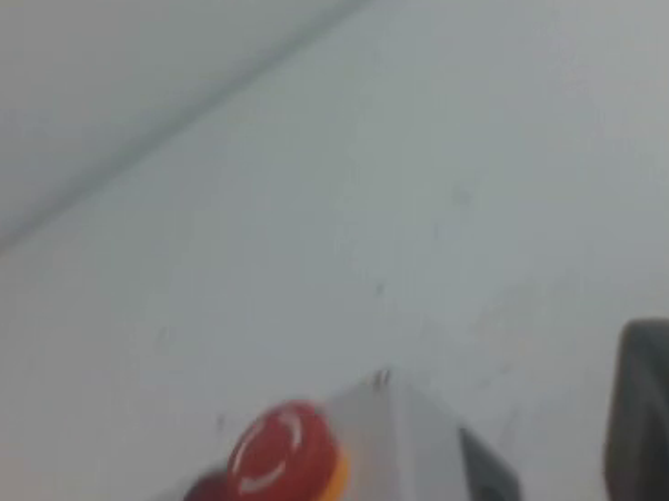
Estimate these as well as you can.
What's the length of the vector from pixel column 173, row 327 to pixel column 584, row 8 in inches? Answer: 11.2
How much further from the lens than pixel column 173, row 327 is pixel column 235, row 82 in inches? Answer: 6.0
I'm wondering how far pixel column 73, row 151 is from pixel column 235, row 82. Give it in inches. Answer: 5.2
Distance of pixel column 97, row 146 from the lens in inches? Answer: 31.5
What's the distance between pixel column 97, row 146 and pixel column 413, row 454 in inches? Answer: 21.3
